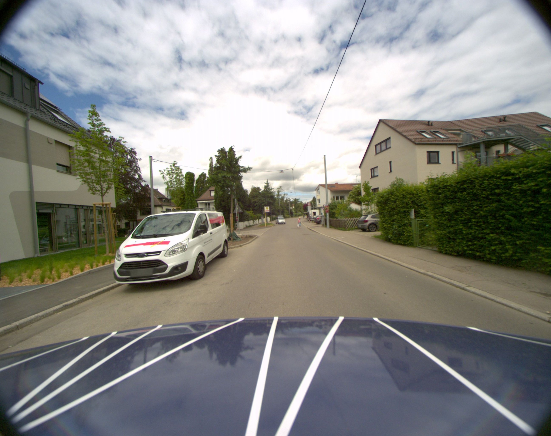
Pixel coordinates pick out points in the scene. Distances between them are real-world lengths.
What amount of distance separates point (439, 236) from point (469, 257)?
3.72 feet

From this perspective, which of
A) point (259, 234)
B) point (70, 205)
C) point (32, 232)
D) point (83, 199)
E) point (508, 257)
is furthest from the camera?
point (259, 234)

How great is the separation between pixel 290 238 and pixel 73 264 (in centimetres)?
1211

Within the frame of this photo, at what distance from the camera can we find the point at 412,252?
7.91 metres

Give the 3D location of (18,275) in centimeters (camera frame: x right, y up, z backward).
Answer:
(-795, -171, -596)

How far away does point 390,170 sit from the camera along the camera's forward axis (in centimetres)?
2325

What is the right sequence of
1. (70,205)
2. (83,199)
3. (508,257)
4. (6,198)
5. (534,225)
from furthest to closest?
(83,199)
(70,205)
(6,198)
(508,257)
(534,225)

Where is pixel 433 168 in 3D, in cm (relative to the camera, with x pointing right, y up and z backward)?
(1607, 522, -1977)

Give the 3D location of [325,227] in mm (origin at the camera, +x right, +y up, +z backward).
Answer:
(6118, -965, -24346)

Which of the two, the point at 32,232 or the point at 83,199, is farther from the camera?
the point at 83,199

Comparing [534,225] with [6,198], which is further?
[6,198]

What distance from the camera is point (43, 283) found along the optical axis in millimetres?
5460

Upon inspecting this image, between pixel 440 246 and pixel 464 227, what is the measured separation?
1253mm

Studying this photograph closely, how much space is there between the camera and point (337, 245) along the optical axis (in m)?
11.4

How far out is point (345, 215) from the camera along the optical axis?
1989 cm

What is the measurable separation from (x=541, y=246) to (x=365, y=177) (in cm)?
2583

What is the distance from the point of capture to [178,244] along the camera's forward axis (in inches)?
189

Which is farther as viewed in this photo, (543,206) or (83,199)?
(83,199)

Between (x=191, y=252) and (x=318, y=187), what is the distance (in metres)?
54.8

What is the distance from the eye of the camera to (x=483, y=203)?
16.6 feet

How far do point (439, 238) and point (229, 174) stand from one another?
37.1ft

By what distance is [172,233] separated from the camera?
645 centimetres

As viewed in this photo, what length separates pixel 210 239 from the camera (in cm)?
633
